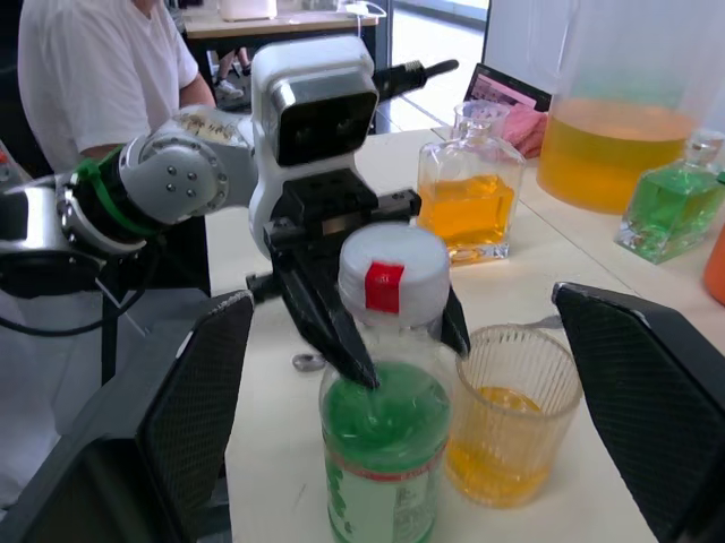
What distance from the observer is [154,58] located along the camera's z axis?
87.2 centimetres

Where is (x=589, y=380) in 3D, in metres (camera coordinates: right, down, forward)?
(0.047, 0.023, 0.090)

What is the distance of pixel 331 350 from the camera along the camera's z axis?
0.569 feet

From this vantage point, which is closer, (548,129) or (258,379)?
(258,379)

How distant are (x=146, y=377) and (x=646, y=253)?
527mm

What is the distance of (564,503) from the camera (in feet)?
0.887

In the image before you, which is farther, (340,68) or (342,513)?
(342,513)

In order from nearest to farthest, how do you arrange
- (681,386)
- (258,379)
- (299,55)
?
(681,386), (299,55), (258,379)

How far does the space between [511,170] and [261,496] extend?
34.4 cm

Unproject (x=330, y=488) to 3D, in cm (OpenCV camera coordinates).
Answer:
(-1.5, 10.7, 21.3)

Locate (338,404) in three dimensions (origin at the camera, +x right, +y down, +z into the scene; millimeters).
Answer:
(-9, 55, 180)

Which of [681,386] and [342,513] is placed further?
[342,513]

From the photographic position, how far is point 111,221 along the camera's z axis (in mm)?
289

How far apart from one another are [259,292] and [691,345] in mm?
185

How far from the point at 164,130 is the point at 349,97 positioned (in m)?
0.151

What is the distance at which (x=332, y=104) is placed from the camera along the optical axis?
17.4 centimetres

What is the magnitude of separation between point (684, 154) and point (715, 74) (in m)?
0.126

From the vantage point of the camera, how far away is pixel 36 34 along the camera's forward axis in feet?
2.494

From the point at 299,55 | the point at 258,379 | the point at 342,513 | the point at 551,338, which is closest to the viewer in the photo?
the point at 299,55

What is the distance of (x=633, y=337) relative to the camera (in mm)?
74

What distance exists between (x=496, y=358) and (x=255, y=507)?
6.81 inches

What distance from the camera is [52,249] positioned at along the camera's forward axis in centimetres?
28.9

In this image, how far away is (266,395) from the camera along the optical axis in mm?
335
